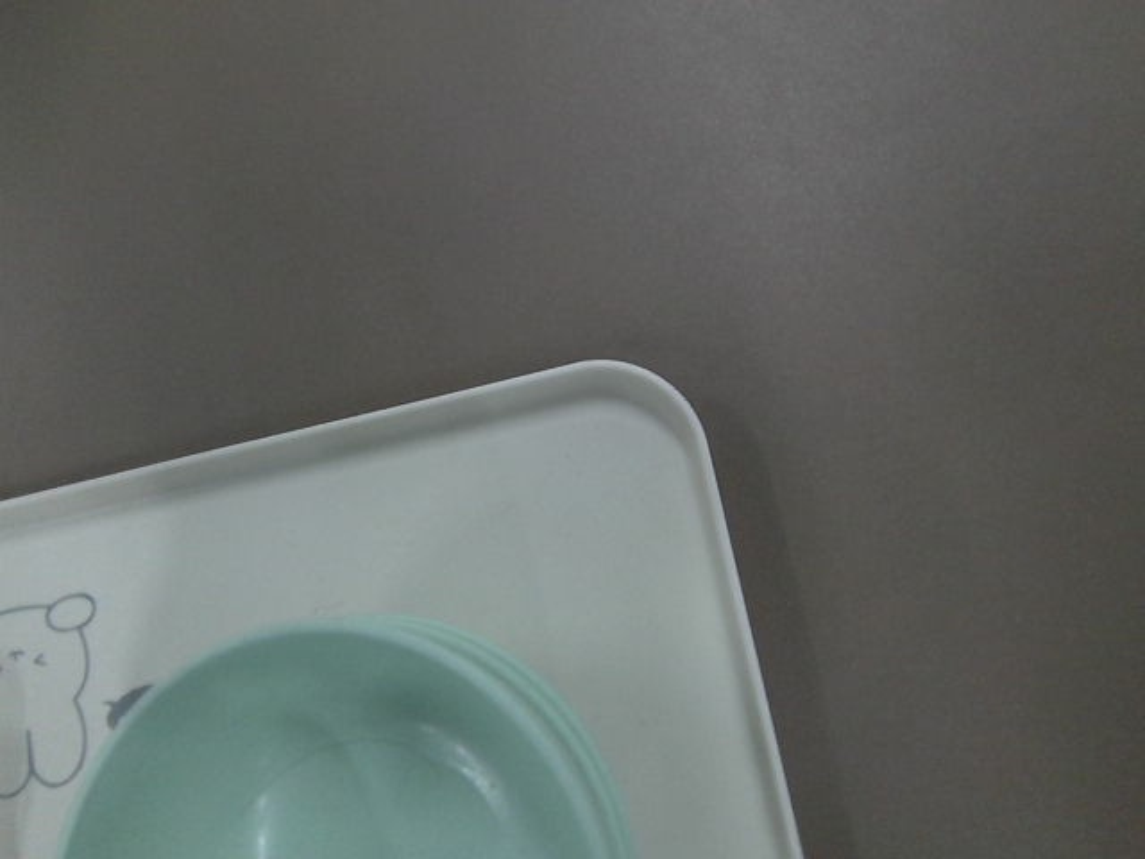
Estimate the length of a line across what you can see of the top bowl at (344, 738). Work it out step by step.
Real span ≈ 12.4 cm
Edges: (113, 739), (584, 739)
Span in the image = 584 - 113 = 471 px
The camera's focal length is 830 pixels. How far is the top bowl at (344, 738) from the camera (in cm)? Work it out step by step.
Distance = focal length * real span / span in the image = 830 * 12.4 / 471 = 21.9 cm
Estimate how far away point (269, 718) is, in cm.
22.6
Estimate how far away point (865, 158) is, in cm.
27.3
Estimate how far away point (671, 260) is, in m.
0.28
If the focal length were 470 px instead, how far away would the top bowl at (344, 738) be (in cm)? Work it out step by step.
Distance = focal length * real span / span in the image = 470 * 12.4 / 471 = 12.4 cm
